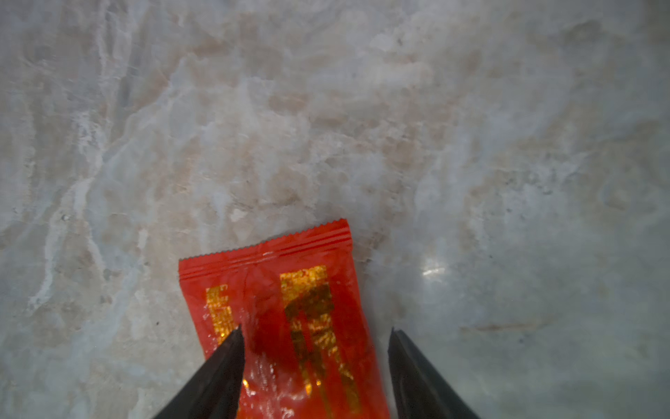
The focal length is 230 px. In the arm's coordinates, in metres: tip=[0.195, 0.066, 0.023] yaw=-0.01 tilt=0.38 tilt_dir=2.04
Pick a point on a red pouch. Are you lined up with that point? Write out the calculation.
Red pouch: pixel (280, 287)
Where the gripper would land: (314, 344)
Offset right in the image ≈ -0.015 m
Offset up in the image ≈ 0.021 m
Image right, in the arm's axes = (cos(yaw), sin(yaw)) = (cos(-0.01), sin(-0.01)) = (1.000, -0.010)
Image up, in the arm's axes = (-sin(yaw), cos(yaw)) = (0.010, 1.000)
Move = offset right × image right + offset up × image up = -0.015 × (1.000, -0.010) + 0.021 × (0.010, 1.000) = (-0.015, 0.021) m
Goal = tip + move = (0.195, 0.066) + (-0.015, 0.021) = (0.180, 0.087) m
Distance to move = √((-0.015)² + 0.021²) = 0.026 m
Lined up (within 0.02 m)? 0.026 ≥ 0.02, so no
